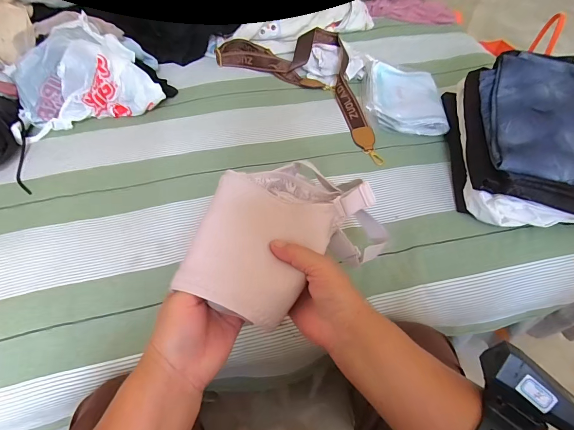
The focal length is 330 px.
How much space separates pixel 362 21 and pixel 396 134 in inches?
16.68

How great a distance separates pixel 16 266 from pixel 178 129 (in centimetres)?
35.3

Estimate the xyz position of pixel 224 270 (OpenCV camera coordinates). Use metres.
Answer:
(-0.056, 0.050, 0.292)

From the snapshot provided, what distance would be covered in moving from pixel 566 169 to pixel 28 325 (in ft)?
2.482

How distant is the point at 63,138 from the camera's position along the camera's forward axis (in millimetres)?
627

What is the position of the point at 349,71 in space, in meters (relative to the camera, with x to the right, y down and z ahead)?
(0.143, -0.329, 0.751)

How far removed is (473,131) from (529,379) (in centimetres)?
43.7

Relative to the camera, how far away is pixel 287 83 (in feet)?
2.477

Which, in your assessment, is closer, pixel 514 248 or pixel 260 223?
pixel 260 223

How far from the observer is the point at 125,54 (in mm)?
642

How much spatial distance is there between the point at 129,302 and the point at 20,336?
0.125 metres

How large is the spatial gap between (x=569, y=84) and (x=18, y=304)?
880 millimetres

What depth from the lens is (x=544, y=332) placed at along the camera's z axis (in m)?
0.723

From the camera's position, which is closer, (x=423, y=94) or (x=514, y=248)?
(x=514, y=248)

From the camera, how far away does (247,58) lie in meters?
0.763

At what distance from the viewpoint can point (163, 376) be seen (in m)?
0.250

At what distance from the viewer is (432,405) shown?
247mm

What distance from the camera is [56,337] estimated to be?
0.410 m

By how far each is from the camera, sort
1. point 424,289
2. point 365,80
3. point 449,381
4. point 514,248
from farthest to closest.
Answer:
point 365,80 > point 514,248 > point 424,289 > point 449,381

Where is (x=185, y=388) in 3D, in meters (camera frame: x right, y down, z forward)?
(-0.080, 0.136, 0.256)

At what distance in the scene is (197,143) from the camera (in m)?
0.617

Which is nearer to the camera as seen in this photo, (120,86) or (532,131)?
(532,131)

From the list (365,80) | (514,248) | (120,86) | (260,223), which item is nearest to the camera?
(260,223)
